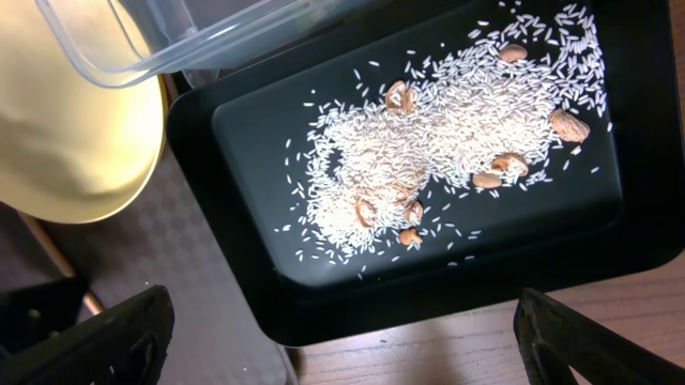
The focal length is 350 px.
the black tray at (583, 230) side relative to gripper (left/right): right
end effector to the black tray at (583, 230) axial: 13.4 cm
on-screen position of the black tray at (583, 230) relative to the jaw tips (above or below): above
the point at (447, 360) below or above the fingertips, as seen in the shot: below
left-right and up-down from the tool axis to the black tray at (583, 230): 16.8 cm to the right; 5.2 cm down
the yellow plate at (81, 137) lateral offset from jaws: 19.7 cm to the left
